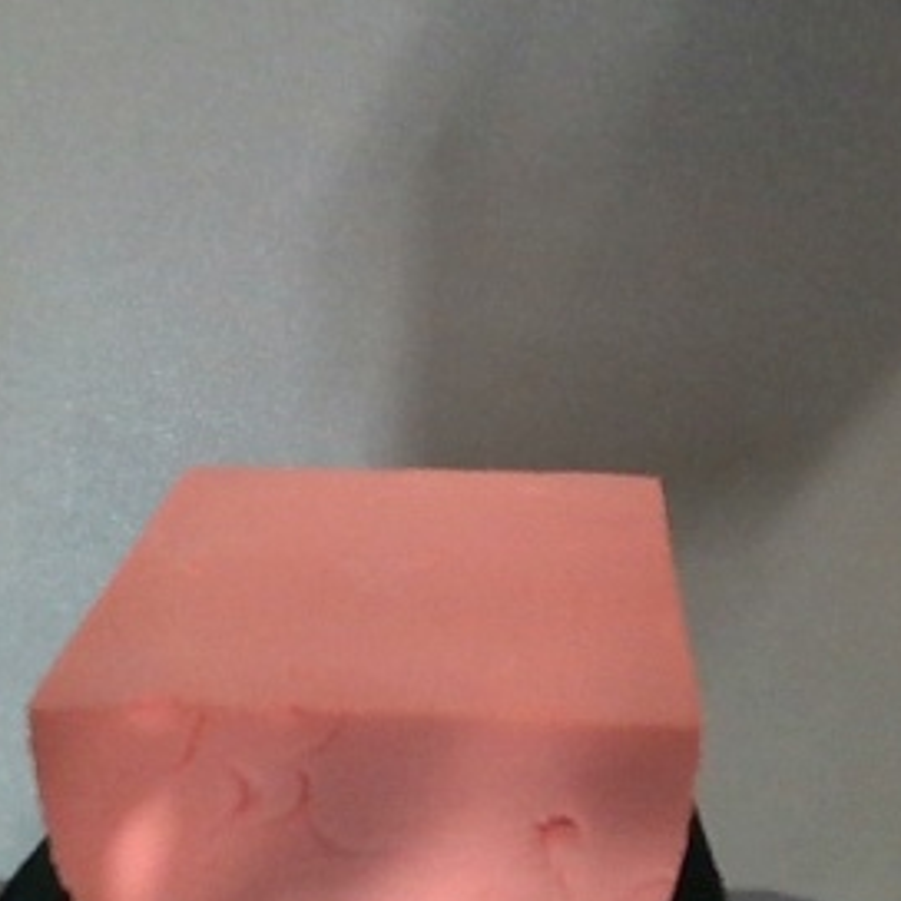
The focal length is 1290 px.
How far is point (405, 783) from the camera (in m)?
0.119
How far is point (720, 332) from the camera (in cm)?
21.7
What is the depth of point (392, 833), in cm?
12.1
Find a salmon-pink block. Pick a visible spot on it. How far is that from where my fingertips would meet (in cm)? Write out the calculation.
Where the fingertips would meet: pixel (390, 860), depth ≈ 16.4 cm
Salmon-pink block: pixel (369, 717), depth ≈ 11.7 cm
Forward = object depth - fingertip depth = 11.7 - 16.4 = -4.7 cm
Right of the fingertips ≈ 0.1 cm
Down from the fingertips ≈ -3.1 cm
Straight-line distance = √(forward² + right² + down²) = √((-4.7)² + 0.1² + (-3.1)²) = 5.6 cm
